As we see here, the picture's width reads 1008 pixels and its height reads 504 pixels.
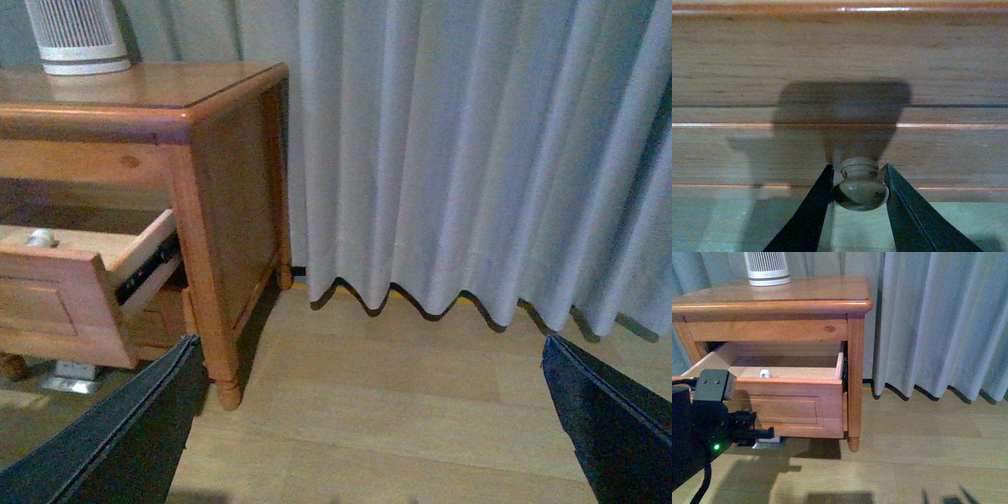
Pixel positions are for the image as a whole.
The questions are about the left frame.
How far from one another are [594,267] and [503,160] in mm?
298

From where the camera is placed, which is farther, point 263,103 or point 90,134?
point 263,103

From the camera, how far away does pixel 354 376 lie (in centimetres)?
79.6

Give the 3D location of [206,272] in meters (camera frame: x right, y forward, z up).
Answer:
(-0.166, 0.535, -0.020)

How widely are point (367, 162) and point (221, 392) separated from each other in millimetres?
483

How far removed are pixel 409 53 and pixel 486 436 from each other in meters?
0.632

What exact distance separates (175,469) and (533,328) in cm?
93.4

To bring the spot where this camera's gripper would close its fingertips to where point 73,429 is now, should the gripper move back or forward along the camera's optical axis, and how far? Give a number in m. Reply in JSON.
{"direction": "back", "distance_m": 0.031}

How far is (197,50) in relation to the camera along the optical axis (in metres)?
0.779

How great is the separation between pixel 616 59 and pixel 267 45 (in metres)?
0.578

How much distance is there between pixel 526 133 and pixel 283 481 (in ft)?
2.273

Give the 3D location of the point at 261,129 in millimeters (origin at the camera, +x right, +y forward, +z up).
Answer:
(-124, 688, 212)

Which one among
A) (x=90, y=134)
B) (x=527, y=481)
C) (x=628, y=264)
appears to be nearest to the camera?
(x=90, y=134)

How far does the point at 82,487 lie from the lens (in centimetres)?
6.1

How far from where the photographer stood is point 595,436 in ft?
0.272

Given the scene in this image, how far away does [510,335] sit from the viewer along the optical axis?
878 millimetres

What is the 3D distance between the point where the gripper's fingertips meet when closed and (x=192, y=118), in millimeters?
407

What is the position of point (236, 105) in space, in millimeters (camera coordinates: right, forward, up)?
(-130, 541, 197)

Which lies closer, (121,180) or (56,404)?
(121,180)

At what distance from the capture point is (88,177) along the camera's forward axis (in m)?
0.490

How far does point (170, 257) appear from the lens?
0.555 metres

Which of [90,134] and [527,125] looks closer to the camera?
[90,134]

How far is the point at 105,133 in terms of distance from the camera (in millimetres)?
457

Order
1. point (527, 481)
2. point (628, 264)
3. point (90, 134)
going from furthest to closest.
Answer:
1. point (628, 264)
2. point (527, 481)
3. point (90, 134)

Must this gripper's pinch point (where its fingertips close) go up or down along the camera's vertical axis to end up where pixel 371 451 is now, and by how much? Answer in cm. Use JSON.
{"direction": "down", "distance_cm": 29.0}

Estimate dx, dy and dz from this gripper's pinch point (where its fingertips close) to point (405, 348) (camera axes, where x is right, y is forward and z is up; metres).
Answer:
(0.134, 0.753, -0.166)

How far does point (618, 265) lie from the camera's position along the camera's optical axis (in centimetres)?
77.0
